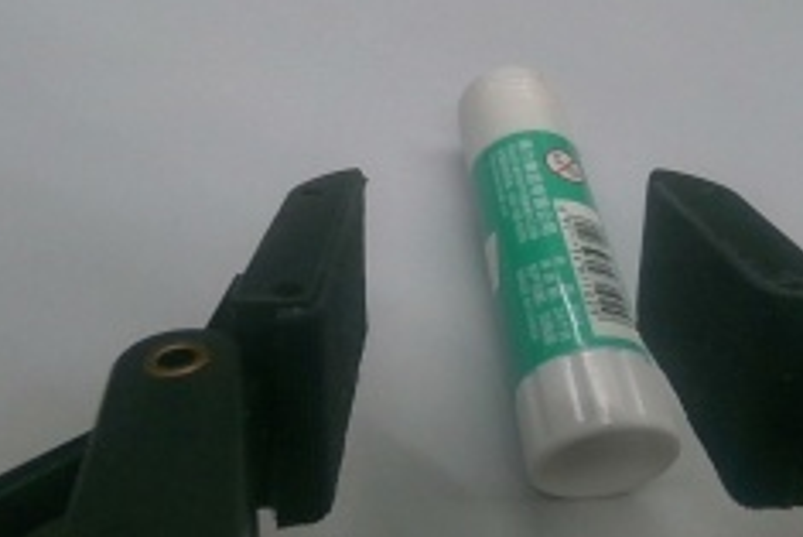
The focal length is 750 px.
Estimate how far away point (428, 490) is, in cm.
12.7
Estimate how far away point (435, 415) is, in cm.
13.8
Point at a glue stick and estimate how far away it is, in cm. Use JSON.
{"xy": [555, 285], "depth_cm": 13.2}
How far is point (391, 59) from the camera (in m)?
0.23
